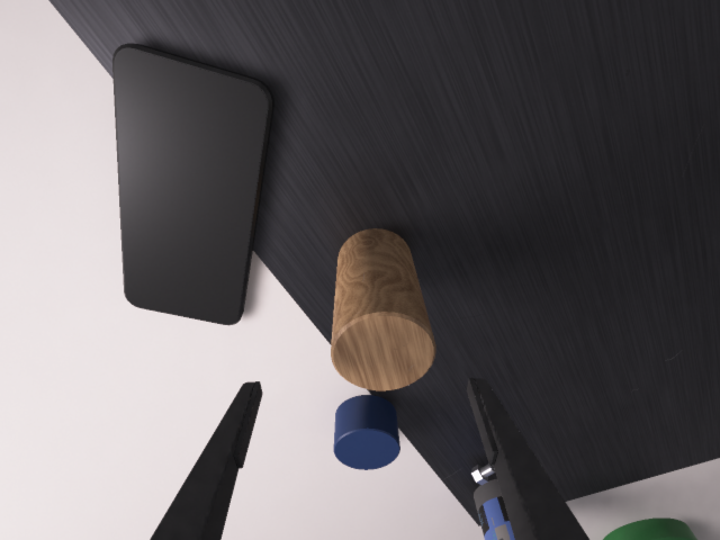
- What depth does the camera see the phone at 188,181 at? (Unit: centimeters)
= 19
- Which is further into the scene, the bolt at 482,473 or the cylinder at 379,314?
= bolt
- camera to the surface at 324,438 distance pls
(Unit: centimeters)
= 31
- What depth would a depth sensor at the camera report for the surface at 383,411? (Unit: centimeters)
= 27
- Does the surface at 277,163 appear deeper in the image than the surface at 27,533? True or false?
= False.
- How big is the depth gap between the surface at 60,424 and the surface at 136,56? (Unit: centimeters)
= 13
- At what distance from the camera does the surface at 665,269 appear? (Unit: centimeters)
= 23
